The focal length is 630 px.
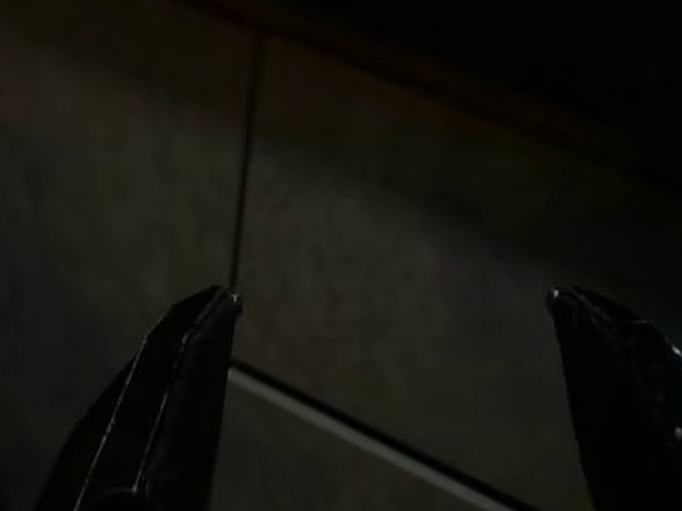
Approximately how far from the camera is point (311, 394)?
0.28 metres

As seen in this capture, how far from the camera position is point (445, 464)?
10.67 inches

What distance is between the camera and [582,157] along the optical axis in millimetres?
174

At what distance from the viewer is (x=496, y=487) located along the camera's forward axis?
26.5 centimetres

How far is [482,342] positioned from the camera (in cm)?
22.5

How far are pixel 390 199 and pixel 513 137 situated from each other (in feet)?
0.15

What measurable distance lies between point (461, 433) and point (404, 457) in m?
0.04

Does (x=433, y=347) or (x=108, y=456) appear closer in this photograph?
(x=108, y=456)

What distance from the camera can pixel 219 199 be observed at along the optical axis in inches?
9.57

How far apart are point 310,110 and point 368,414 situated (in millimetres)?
139

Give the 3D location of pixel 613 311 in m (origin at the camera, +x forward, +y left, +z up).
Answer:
(0.097, -0.043, -0.009)

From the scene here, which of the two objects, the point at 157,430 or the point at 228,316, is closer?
the point at 157,430

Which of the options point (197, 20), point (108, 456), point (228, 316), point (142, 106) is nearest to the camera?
point (108, 456)

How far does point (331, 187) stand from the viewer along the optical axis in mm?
217

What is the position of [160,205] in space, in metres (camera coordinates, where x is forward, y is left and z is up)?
(0.259, 0.074, 0.021)

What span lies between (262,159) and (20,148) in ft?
0.42

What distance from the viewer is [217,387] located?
98 millimetres

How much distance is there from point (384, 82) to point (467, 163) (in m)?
0.04

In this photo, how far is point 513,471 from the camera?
255 mm

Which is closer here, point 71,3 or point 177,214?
point 71,3

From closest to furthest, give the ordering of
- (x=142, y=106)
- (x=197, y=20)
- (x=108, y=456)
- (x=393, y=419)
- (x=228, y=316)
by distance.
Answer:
(x=108, y=456)
(x=228, y=316)
(x=197, y=20)
(x=142, y=106)
(x=393, y=419)

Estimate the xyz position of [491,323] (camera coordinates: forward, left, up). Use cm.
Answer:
(21.9, -5.3, -2.4)

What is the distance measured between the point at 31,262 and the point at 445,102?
24.0cm
